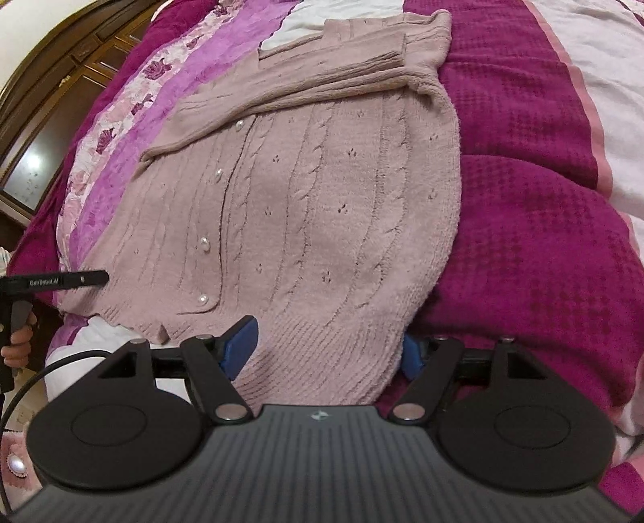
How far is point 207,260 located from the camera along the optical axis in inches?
10.64

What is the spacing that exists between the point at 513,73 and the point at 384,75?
0.12 metres

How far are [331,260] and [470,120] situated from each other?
0.15m

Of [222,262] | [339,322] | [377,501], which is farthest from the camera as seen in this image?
[222,262]

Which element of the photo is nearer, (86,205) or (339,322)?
(339,322)

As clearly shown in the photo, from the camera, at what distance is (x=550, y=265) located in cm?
11.4

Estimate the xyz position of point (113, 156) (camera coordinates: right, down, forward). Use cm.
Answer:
(-52.2, -23.9, 59.3)

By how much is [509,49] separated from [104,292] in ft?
1.74

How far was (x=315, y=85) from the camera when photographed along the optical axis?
27.7 centimetres

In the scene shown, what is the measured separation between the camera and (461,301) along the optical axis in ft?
0.45

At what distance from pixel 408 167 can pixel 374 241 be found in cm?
6.4

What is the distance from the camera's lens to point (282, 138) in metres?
0.28

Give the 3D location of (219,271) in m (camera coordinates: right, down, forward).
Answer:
(-0.091, 0.018, 0.259)

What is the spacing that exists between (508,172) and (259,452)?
18.5 cm

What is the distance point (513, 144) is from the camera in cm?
17.3

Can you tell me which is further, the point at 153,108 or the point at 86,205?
the point at 153,108

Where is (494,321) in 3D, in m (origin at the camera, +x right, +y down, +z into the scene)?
(0.082, 0.033, 0.122)

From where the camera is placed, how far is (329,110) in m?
0.27

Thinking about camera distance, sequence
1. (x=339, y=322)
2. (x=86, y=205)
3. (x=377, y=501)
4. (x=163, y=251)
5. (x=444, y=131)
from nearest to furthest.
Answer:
(x=377, y=501)
(x=339, y=322)
(x=444, y=131)
(x=163, y=251)
(x=86, y=205)

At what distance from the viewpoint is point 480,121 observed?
0.632 ft

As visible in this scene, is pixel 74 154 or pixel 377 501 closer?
pixel 377 501

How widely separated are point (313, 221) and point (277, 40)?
470mm

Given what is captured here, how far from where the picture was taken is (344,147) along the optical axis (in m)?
0.24
